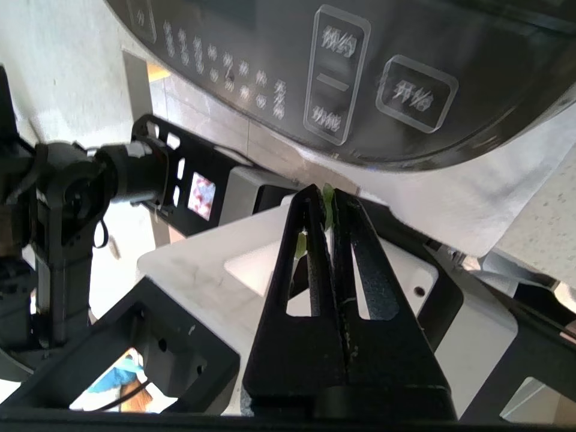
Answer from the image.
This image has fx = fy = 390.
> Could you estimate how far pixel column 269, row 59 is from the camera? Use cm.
15.2 cm.
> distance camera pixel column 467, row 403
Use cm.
37.4 cm.
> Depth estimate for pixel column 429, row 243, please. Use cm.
39.2 cm.
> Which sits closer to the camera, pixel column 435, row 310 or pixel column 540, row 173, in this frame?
Pixel column 540, row 173.
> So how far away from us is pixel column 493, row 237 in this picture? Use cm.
32.6 cm.
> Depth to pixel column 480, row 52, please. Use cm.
10.2 cm.
